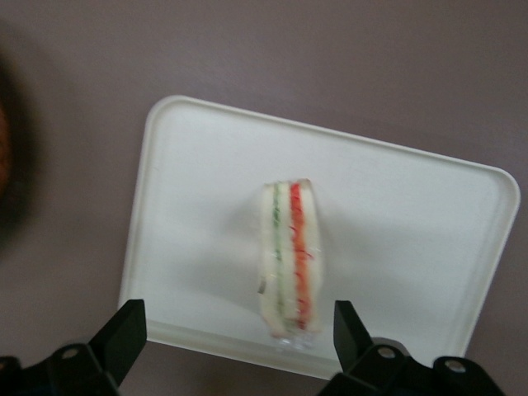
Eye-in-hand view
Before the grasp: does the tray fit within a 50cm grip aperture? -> Yep
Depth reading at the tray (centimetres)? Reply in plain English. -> I'd estimate 34.1cm.
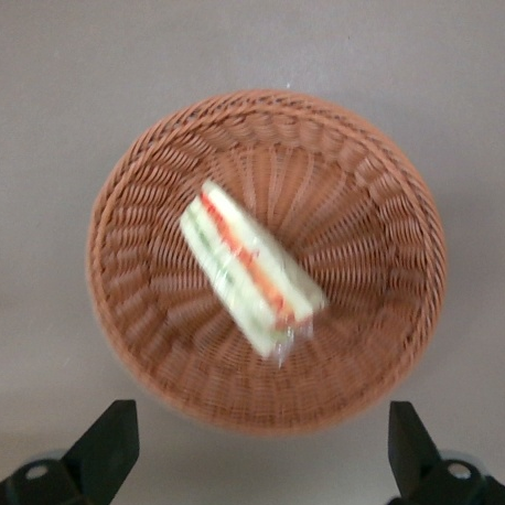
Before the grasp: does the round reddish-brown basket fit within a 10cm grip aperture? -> Nope
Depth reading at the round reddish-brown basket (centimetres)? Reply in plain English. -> I'd estimate 37.7cm.
